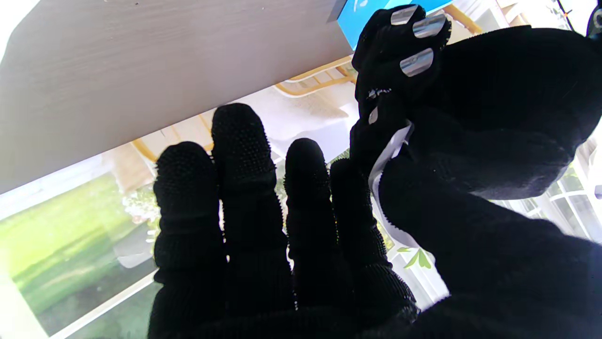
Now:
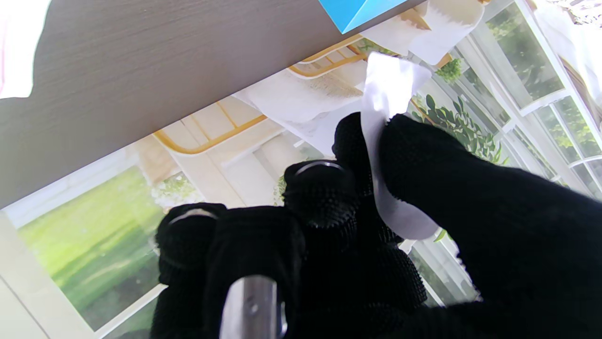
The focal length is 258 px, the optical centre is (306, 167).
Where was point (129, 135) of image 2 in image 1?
[105, 143]
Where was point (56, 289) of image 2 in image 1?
[15, 291]
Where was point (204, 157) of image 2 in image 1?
hidden
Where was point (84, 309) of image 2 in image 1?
[41, 313]
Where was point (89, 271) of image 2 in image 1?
[51, 275]
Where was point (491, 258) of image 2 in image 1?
on the gripper
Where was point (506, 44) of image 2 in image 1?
hidden
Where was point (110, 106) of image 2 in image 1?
[81, 117]
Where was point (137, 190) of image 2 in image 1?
[109, 197]
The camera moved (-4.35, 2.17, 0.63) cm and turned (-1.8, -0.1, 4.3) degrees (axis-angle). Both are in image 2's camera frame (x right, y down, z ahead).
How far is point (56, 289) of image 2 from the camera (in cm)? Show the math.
Same point in image 1: (15, 291)
Lens distortion: too large to triangulate
Depth: about 34.4 cm
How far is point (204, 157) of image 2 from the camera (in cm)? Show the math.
Same point in image 1: hidden, so can't triangulate
Depth: about 44.8 cm
